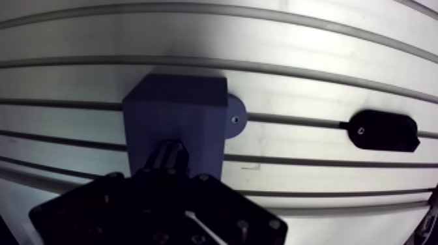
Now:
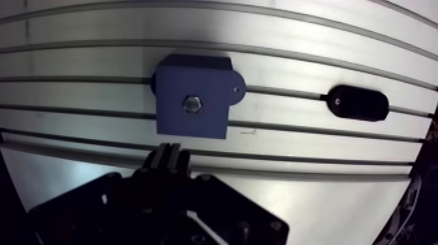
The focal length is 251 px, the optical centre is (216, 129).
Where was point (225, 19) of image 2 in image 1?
[222, 28]
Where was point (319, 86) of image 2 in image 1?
[338, 112]
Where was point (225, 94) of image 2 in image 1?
[218, 137]
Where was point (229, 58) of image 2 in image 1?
[225, 79]
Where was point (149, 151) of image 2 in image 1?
hidden
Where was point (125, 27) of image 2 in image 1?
[94, 41]
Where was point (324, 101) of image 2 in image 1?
[344, 130]
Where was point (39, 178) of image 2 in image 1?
[21, 204]
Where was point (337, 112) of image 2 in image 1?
[359, 143]
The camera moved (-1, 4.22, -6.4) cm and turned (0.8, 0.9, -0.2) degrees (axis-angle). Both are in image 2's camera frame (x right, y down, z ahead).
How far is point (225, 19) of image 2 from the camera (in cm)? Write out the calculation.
Match in image 1: (222, 28)
Lens distortion: too large to triangulate
Depth by eye ≈ 27.2 cm
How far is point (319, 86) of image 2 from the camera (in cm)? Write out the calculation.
Match in image 1: (338, 112)
Lens distortion: too large to triangulate
Depth by eye ≈ 30.6 cm
